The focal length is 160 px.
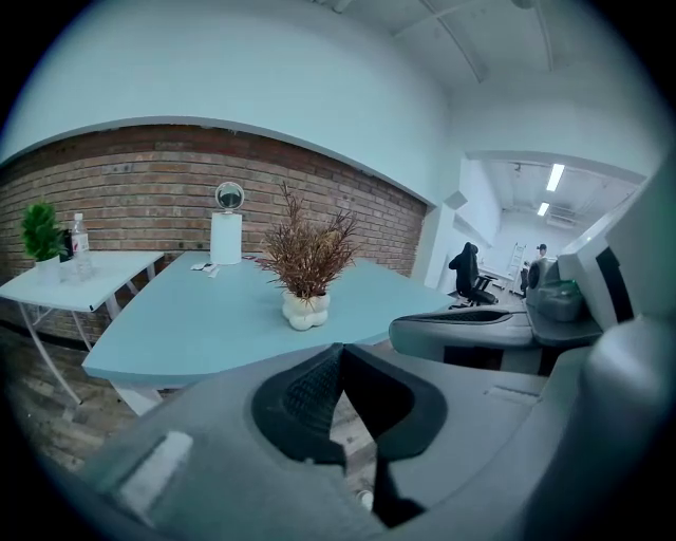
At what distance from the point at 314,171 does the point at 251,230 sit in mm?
515

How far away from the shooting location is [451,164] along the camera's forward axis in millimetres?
1319

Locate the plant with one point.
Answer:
[307,255]

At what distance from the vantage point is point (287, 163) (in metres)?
0.793

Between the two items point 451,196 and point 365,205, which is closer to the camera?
point 365,205

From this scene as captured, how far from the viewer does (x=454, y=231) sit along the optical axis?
218.3cm

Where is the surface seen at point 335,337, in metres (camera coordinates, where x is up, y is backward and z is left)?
(-0.146, -0.319, 0.009)

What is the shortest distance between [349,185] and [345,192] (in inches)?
2.35

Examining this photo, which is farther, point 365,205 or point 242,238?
point 365,205

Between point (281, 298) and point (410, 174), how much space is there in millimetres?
1371

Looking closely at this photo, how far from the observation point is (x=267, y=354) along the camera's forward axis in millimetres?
240

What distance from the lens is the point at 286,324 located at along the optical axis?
328mm

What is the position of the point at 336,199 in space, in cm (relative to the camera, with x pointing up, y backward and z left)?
(46.8, -102.4, 2.0)

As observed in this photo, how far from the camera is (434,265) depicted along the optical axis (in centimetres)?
165.0

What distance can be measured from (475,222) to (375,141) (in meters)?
2.645

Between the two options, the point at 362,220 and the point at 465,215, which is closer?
the point at 362,220

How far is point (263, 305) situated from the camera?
377 mm

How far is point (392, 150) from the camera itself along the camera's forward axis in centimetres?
99.8
